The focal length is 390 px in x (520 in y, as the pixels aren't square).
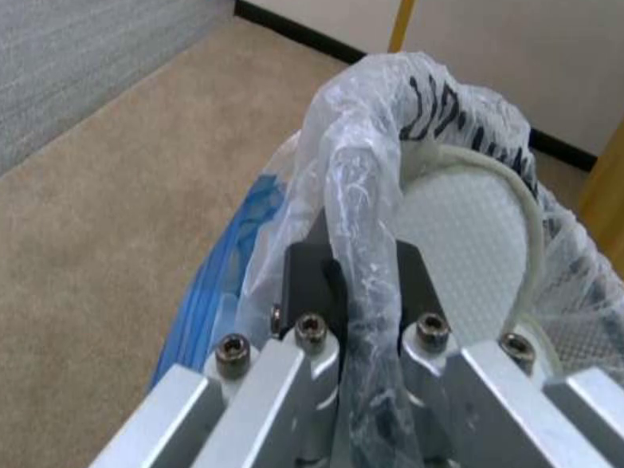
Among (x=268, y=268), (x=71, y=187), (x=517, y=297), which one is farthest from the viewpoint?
(x=71, y=187)

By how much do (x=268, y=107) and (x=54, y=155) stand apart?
492mm

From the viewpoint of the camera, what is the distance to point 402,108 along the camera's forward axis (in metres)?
0.137

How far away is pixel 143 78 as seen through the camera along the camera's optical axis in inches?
36.11

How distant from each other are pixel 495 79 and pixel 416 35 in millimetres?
287

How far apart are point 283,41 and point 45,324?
108.2cm

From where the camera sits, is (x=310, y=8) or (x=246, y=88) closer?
(x=246, y=88)

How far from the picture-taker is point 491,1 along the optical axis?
1220 millimetres

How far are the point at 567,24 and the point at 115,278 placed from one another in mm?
1378

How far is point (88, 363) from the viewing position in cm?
45.3

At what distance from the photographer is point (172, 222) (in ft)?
2.089

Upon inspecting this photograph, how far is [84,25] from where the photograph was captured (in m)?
1.019

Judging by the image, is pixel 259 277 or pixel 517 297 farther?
pixel 517 297

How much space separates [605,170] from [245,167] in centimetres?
100.3

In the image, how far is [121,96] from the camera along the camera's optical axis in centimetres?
84.5

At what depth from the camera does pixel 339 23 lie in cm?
132.8

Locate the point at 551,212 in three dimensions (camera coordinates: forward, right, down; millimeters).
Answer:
(204, 127, -9)

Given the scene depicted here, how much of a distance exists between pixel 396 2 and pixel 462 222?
1.274 m

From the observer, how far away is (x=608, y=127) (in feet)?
4.191

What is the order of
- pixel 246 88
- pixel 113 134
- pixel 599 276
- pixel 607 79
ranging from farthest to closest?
pixel 607 79
pixel 246 88
pixel 113 134
pixel 599 276

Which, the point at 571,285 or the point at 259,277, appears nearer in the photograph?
the point at 259,277

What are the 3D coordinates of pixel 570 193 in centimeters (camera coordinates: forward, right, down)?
(117.5, 79.2, -9.4)

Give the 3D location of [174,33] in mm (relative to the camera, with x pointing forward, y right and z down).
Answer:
(1141, -412, -448)
